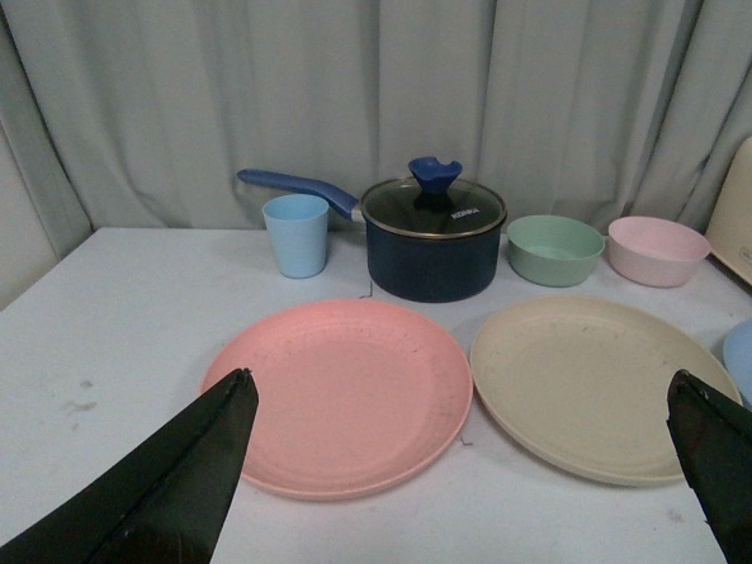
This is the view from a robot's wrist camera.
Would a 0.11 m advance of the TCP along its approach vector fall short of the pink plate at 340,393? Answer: Yes
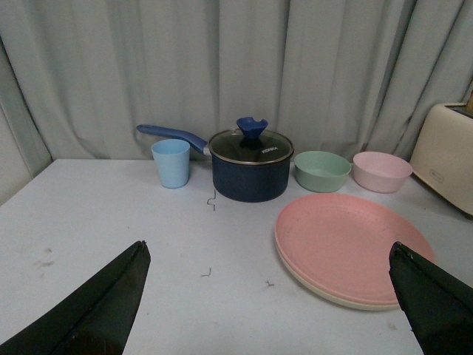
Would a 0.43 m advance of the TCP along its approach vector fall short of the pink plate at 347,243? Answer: No
